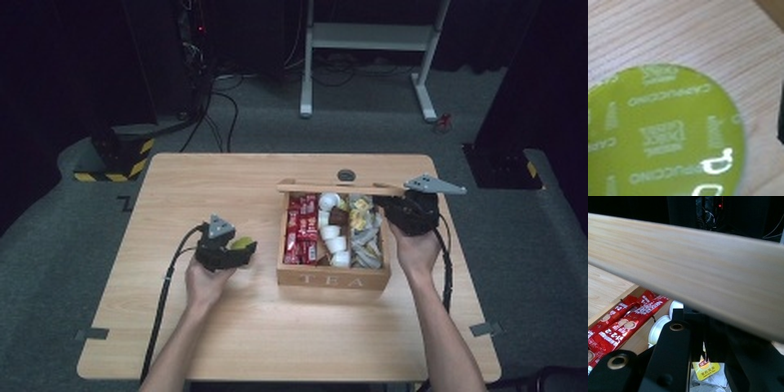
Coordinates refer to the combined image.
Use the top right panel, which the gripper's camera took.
The z-distance from the camera to the yellow-green coffee capsule at (646,163) is ten centimetres.
Looking through the camera, the point at (665,18) is about eighteen centimetres away.
Given the point at (711,101) and the point at (655,17), the farther one from the lens is the point at (655,17).
The estimated depth of the point at (746,18) from the camera is eighteen centimetres.
